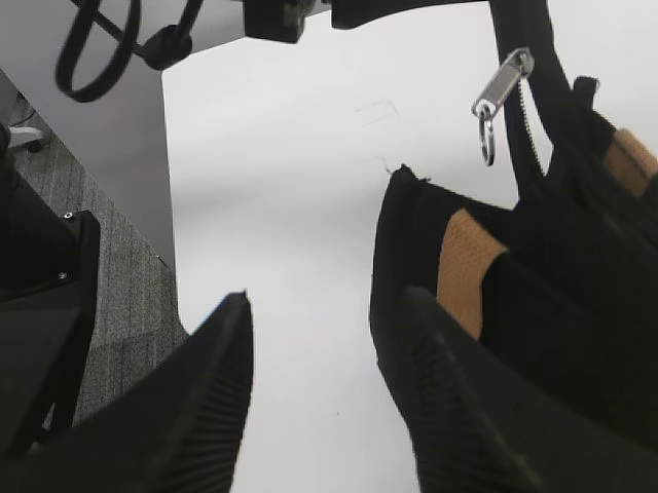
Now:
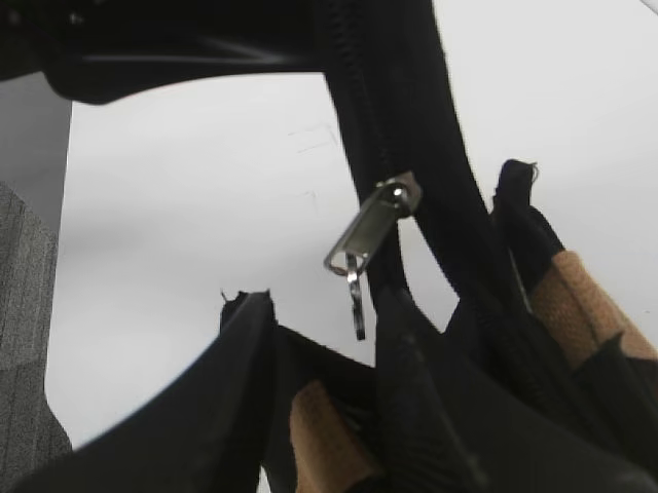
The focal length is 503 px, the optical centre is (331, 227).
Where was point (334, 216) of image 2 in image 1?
hidden
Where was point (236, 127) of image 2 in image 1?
[308, 108]
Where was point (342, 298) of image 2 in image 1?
hidden
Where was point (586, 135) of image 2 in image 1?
[616, 95]
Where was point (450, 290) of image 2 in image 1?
hidden
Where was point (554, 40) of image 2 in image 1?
[582, 19]
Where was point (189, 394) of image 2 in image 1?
on the gripper
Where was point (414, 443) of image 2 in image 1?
on the gripper
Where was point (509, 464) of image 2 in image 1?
on the gripper
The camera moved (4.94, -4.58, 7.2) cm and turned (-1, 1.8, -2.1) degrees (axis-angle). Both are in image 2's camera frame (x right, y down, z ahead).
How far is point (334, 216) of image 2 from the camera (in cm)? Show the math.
In image 1: hidden, so can't triangulate
Depth ≈ 38.2 cm
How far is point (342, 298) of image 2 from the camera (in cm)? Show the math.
In image 1: hidden, so can't triangulate
Depth ≈ 33.9 cm
